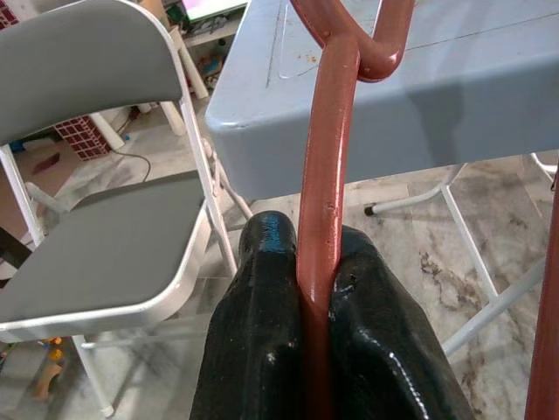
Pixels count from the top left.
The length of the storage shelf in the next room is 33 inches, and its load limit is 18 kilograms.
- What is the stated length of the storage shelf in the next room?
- 33 inches
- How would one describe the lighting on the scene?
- Bright enough to see clearly
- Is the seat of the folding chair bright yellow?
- No, the seat of the folding chair is grey.
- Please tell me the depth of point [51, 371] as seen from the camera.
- The camera is 102.0 cm from point [51, 371].
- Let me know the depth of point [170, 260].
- That's 58.0 cm.
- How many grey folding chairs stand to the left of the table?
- One chair
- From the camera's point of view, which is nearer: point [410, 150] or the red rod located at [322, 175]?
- It looks like the red rod located at [322, 175] is nearer.
